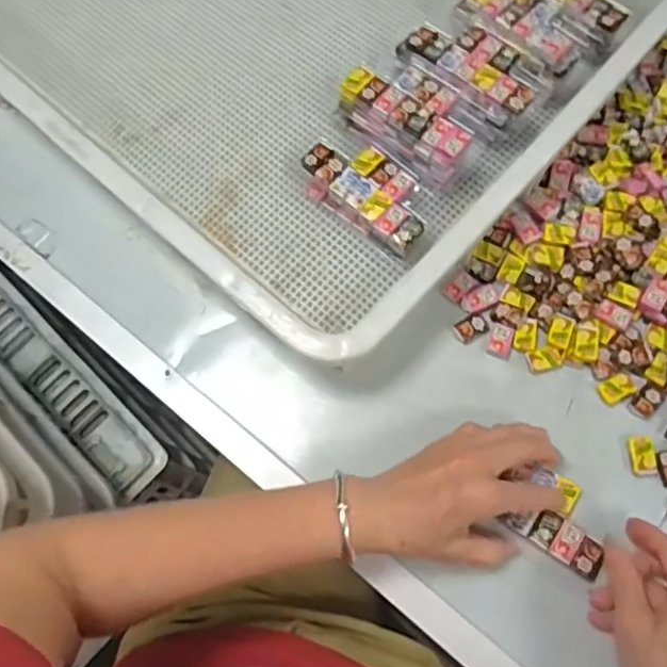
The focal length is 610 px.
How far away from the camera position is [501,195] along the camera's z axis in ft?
1.539

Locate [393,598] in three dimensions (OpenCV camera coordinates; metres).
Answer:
(0.043, 0.185, 0.437)

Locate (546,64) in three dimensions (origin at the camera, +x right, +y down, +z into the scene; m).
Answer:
(0.182, -0.230, 0.509)

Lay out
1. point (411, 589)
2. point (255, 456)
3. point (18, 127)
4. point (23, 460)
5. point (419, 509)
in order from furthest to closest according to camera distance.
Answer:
point (18, 127)
point (23, 460)
point (255, 456)
point (411, 589)
point (419, 509)

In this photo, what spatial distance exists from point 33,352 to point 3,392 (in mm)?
140

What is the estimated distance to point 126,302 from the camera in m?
0.542

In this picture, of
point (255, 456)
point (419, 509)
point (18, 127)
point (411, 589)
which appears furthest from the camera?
point (18, 127)

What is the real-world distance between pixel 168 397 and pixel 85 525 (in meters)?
0.159

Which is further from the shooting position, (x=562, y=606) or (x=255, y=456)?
(x=255, y=456)

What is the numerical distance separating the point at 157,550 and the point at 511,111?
0.412 metres

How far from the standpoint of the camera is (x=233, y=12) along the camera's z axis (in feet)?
2.013

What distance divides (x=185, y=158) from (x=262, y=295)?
18.6 cm

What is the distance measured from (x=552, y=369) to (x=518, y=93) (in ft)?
0.741

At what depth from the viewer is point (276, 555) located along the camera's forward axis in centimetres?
37.6

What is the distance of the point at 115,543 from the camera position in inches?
13.87

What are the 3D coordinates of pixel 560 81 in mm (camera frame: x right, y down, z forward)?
(196, -216, 512)

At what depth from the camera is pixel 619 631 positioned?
0.374 m

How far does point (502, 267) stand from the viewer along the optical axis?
0.510 metres

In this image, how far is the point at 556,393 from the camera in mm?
479

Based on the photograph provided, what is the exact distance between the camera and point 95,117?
22.78 inches

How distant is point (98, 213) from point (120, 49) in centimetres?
17.4

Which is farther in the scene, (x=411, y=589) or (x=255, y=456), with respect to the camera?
(x=255, y=456)
